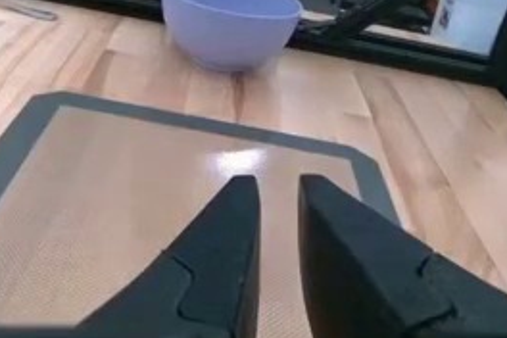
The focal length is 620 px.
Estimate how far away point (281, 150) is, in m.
0.52
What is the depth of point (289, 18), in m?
0.62
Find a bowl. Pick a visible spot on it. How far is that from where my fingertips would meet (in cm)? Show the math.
Where the fingertips would meet: pixel (283, 208), depth ≈ 11.0 cm
Bowl: pixel (231, 16), depth ≈ 59.3 cm
Forward = object depth - fingertip depth = 59.3 - 11.0 = 48.3 cm
Right of the fingertips ≈ -0.5 cm
Down from the fingertips ≈ -9.9 cm
Straight-line distance = √(forward² + right² + down²) = √(48.3² + (-0.5)² + (-9.9)²) = 49.3 cm
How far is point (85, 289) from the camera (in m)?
0.33
